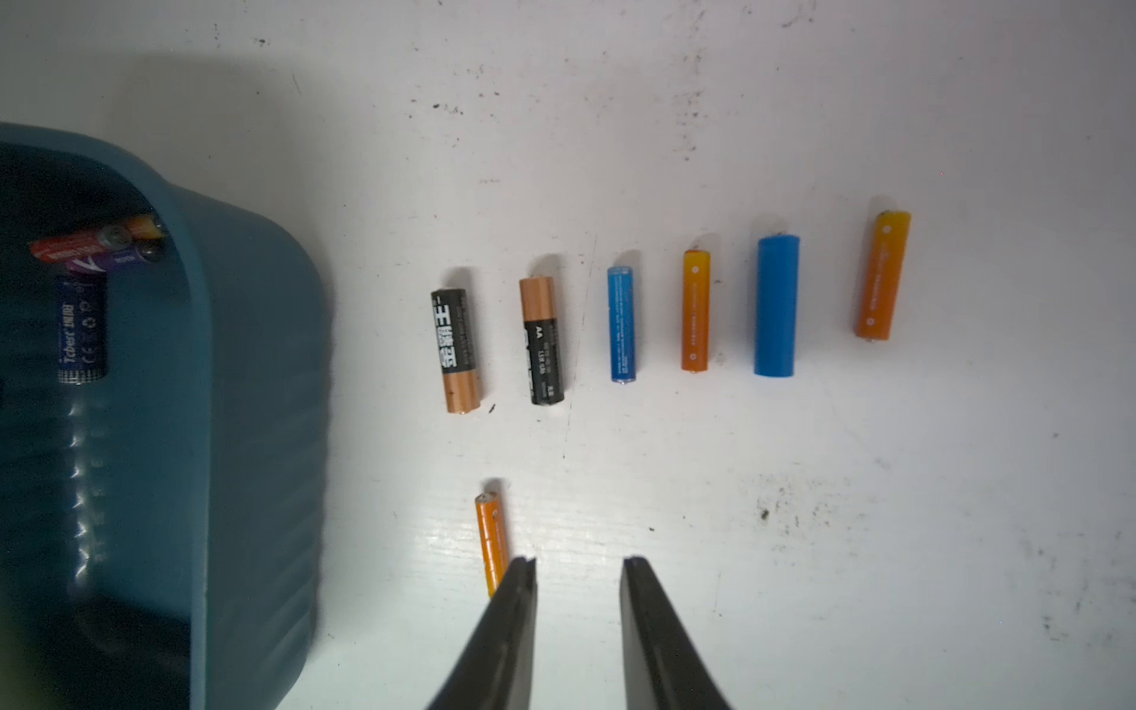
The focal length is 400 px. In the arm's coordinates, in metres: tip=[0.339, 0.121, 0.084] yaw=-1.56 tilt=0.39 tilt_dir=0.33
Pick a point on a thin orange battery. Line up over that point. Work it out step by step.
Thin orange battery: at (491, 541)
Spot straight below the gripper: (594, 461)
Error right in the picture ≈ -0.043 m
Error up in the picture ≈ -0.034 m
Picture right, in the arm's axes = (cos(yaw), sin(yaw)) = (cos(-1.56), sin(-1.56)) = (0.011, -1.000)
Picture up, in the arm's axes = (-sin(yaw), cos(yaw)) = (1.000, 0.011)
Move = error right × picture right + error up × picture up = -0.043 × (0.011, -1.000) + (-0.034) × (1.000, 0.011) = (-0.034, 0.043) m
Goal = tip + move = (0.339, 0.121) + (-0.034, 0.043) = (0.305, 0.164) m
Distance to move = √((-0.034)² + 0.043²) = 0.055 m
Already lined up (within 0.02 m)? 0.055 ≥ 0.02, so no
